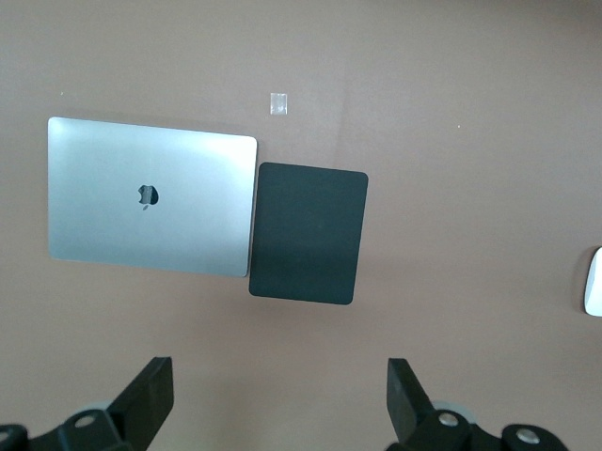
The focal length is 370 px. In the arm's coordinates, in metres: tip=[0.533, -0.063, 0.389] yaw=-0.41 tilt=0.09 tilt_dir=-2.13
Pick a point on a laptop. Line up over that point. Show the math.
Laptop: at (143, 196)
Going straight down, the gripper lands at: (300, 224)
Error right in the image ≈ -0.230 m
Error up in the image ≈ 0.047 m
Image right, in the arm's axes = (cos(yaw), sin(yaw)) = (cos(-0.41), sin(-0.41)) = (0.917, -0.399)
Image up, in the arm's axes = (-sin(yaw), cos(yaw)) = (0.399, 0.917)
Move = error right × image right + error up × image up = -0.230 × (0.917, -0.399) + 0.047 × (0.399, 0.917) = (-0.192, 0.135) m
Target = tip + move = (0.533, -0.063) + (-0.192, 0.135) = (0.341, 0.072) m
Distance to move = √((-0.192)² + 0.135²) = 0.235 m
Already lined up (within 0.02 m)? 0.235 ≥ 0.02, so no
